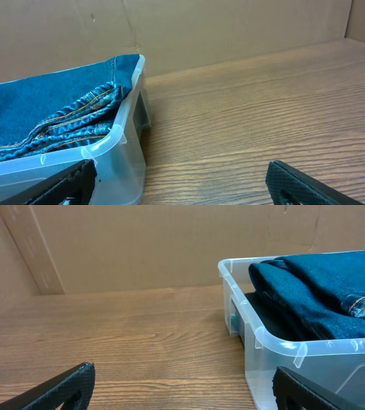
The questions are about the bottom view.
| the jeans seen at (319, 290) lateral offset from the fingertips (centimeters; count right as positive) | 18 |
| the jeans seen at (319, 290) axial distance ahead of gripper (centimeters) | 15 |
